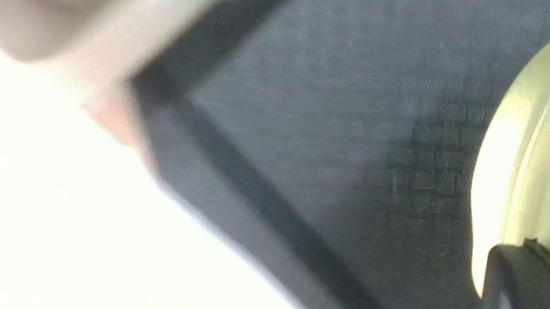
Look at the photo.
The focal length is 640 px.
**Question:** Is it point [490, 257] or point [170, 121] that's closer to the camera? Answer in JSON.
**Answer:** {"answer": "point [490, 257]"}

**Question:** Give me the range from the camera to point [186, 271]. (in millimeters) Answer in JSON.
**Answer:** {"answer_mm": 267}

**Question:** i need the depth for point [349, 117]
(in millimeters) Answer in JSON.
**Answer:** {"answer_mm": 267}

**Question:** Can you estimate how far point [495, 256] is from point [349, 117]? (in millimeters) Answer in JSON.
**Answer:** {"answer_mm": 154}

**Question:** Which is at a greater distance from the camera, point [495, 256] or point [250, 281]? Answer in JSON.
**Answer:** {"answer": "point [250, 281]"}

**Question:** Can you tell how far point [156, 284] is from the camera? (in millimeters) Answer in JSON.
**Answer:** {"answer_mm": 266}

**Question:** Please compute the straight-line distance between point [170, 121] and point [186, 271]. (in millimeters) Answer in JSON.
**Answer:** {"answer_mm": 62}

